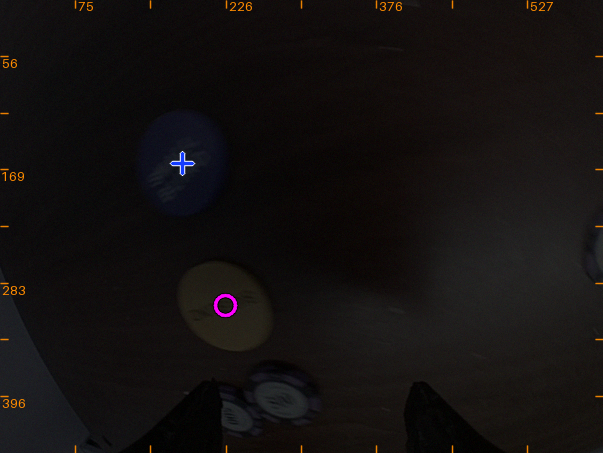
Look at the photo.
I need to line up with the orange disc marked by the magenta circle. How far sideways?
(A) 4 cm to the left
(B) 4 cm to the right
A
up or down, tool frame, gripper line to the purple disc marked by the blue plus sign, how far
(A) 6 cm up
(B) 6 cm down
A
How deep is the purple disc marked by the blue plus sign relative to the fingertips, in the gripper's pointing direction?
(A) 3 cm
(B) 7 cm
B
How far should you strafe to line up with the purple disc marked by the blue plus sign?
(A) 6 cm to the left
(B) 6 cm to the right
A
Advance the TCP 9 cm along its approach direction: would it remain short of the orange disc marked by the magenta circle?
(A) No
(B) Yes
A
